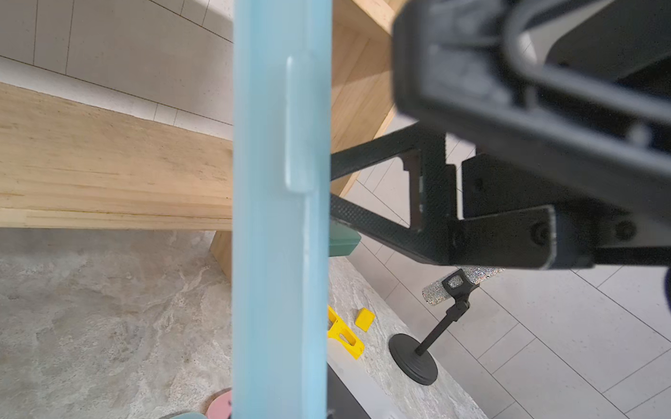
depth reading for pixel column 521, row 416	70.0 cm
depth of pixel column 239, row 359	6.5 cm
pixel column 607, row 372-pixel column 9, row 207 closer to camera	pixel column 9, row 207
depth to pixel column 119, row 304	38.3 cm
depth to pixel column 576, row 333	66.8 cm
